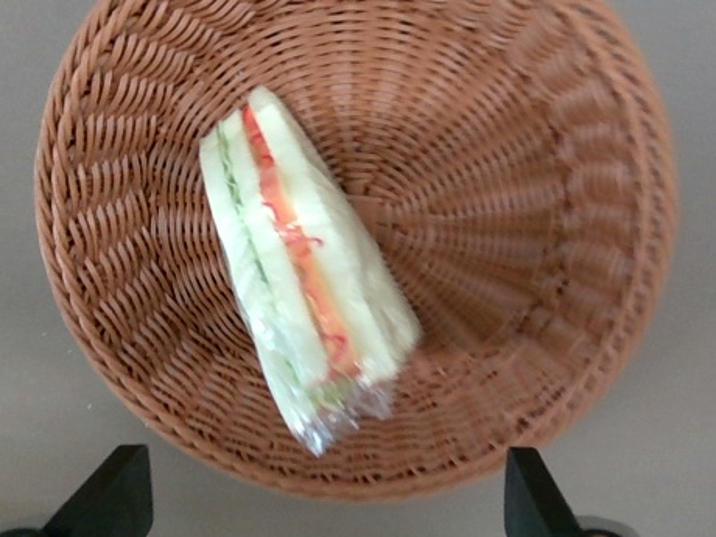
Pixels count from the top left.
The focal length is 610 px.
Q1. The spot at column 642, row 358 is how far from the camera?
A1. 352 millimetres.

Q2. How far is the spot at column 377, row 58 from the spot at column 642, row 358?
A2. 231 millimetres.

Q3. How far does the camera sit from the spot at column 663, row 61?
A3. 295 millimetres.

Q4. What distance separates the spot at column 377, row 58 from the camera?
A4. 290 millimetres.

